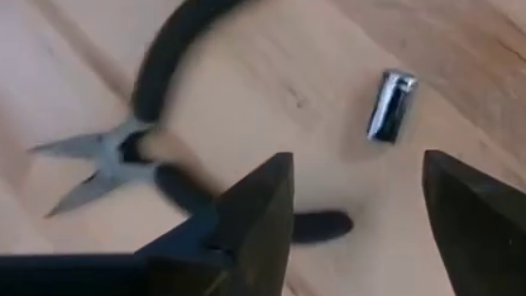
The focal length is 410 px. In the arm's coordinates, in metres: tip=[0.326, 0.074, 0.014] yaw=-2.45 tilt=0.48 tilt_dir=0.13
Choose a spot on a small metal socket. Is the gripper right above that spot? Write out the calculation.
Small metal socket: at (398, 82)
Spot straight below the gripper: (386, 149)
Offset right in the picture ≈ 0.005 m
Offset up in the picture ≈ 0.022 m
Picture right, in the arm's axes = (cos(yaw), sin(yaw)) = (cos(-2.45), sin(-2.45)) = (-0.770, -0.638)
Picture up, in the arm's axes = (-sin(yaw), cos(yaw)) = (0.638, -0.770)
Move = offset right * picture right + offset up * picture up = 0.005 * (-0.770, -0.638) + 0.022 * (0.638, -0.770) = (0.010, -0.020) m
Goal = tip + move = (0.326, 0.074) + (0.010, -0.020) = (0.336, 0.054) m
Length of the move = sqrt(0.010^2 + (-0.020)^2) = 0.022 m
Lined up (within 0.02 m)? 0.022 >= 0.02, so no
